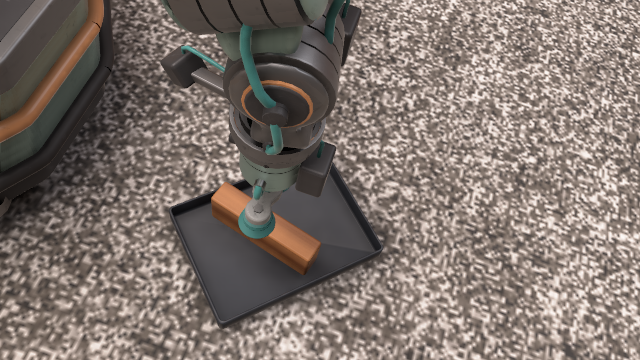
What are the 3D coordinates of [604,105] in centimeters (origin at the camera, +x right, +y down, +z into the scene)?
(45.3, -11.9, 93.3)

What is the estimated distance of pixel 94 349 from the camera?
0.644 metres

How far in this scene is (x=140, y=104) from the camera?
2.652ft

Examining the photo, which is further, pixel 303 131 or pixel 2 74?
pixel 2 74

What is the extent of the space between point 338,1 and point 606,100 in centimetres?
76.0

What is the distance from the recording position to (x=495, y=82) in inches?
36.37

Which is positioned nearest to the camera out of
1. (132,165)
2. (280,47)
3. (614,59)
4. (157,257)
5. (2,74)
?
(280,47)

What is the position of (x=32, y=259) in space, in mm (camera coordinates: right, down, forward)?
(-335, 93, 683)

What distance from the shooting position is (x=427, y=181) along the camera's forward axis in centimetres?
81.4

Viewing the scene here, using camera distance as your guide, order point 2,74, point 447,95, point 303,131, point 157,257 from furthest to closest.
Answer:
point 447,95 > point 157,257 > point 2,74 > point 303,131

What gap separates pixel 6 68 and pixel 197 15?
0.310 m

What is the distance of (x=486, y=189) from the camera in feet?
2.697

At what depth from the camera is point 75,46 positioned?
2.053 feet

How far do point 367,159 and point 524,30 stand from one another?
39.8 cm

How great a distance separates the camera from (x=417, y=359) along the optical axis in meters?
0.690

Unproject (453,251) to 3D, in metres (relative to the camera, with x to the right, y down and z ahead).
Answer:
(0.175, 0.094, 0.767)

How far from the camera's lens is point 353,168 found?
2.649ft

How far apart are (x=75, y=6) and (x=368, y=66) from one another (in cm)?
44.7

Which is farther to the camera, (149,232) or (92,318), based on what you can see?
(149,232)

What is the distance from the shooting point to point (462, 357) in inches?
27.52

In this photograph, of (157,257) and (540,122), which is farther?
(540,122)

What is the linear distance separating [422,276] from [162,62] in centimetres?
44.6

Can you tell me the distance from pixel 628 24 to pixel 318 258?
0.730m
